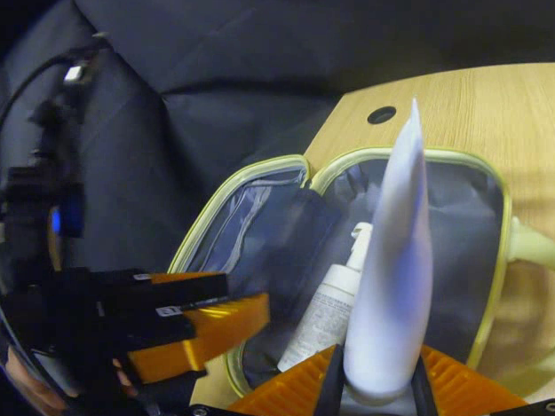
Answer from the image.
Q: distance between the surface at x=229, y=79 and the surface at x=197, y=143, in inches? Return JSON.
Answer:
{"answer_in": 8.2}
Can you tell me whether the surface at x=328, y=105 or the surface at x=330, y=372 is closer to the camera? Return JSON.
Answer:
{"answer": "surface at x=330, y=372"}
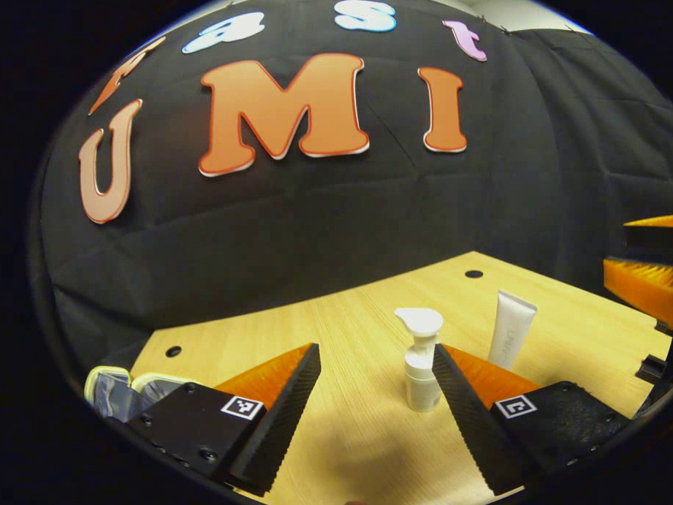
Q: distance between the surface at x=284, y=363 and the surface at x=177, y=277, in inches? Return JSON.
Answer:
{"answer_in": 22.1}
Can you tell me whether the surface at x=202, y=220 or the surface at x=199, y=325 is closer to the camera? Return JSON.
Answer:
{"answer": "surface at x=202, y=220"}
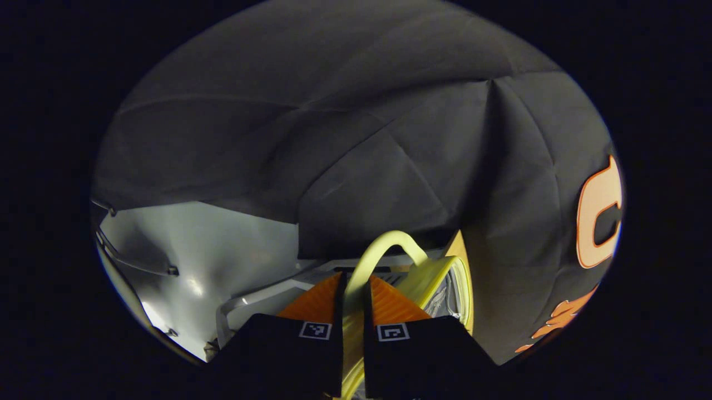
Q: distance between the surface at x=320, y=151 and the surface at x=270, y=98, in inches? Return JSON.
Answer:
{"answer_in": 10.0}
Can you tell me whether the surface at x=270, y=98 or the surface at x=482, y=270 is closer to the camera? Return JSON.
Answer:
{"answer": "surface at x=270, y=98"}
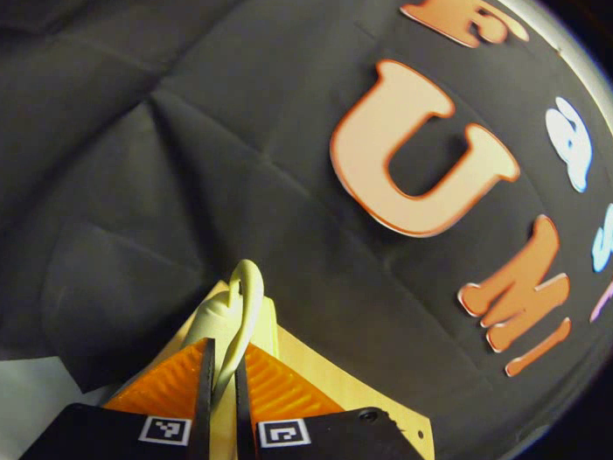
Q: distance between the surface at x=38, y=76 and the surface at x=107, y=345, in inches? Return JSON.
Answer:
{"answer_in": 30.9}
Can you tell me whether the surface at x=87, y=73 or the surface at x=107, y=345 is closer to the camera? Return JSON.
Answer:
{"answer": "surface at x=87, y=73"}
